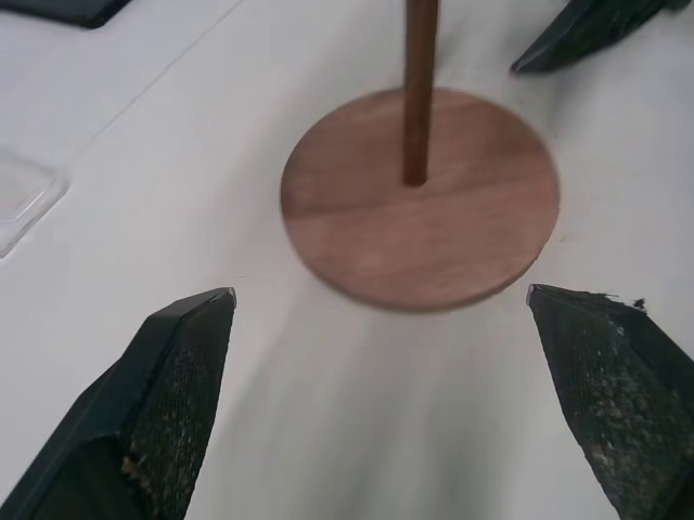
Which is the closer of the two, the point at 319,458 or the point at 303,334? The point at 319,458
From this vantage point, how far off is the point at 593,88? 0.248m
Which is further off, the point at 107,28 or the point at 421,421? The point at 107,28
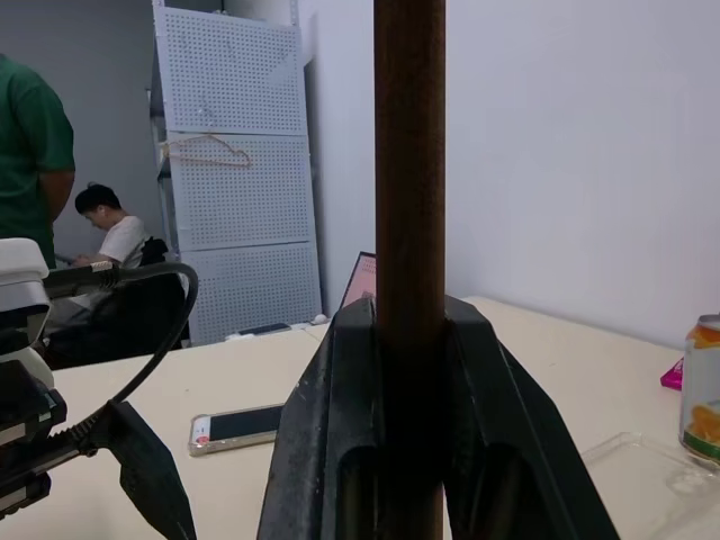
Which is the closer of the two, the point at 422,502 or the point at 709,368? The point at 422,502
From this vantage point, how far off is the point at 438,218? 0.070m
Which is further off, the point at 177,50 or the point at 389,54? The point at 177,50
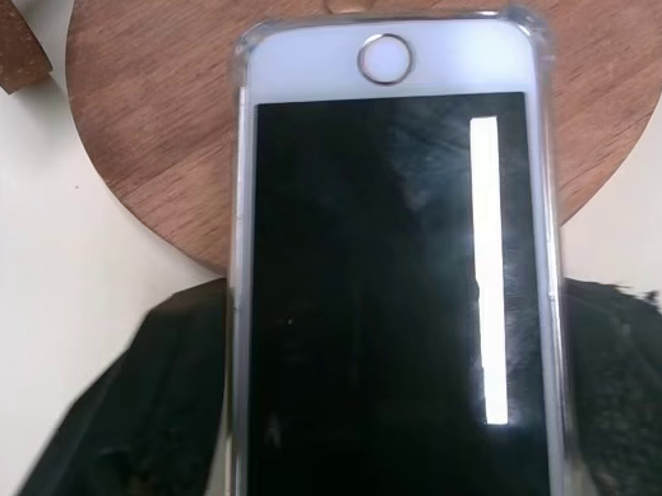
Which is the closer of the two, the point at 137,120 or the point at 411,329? The point at 411,329
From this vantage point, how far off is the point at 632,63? 0.104m
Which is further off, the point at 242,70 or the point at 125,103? The point at 125,103
